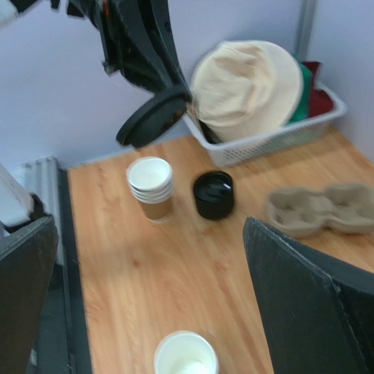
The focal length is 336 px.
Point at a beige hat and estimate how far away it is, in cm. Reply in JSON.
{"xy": [245, 82], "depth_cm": 72.8}
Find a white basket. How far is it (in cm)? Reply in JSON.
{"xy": [284, 136], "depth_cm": 78.1}
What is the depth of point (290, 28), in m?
0.864
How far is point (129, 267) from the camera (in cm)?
69.1
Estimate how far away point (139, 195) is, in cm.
66.7
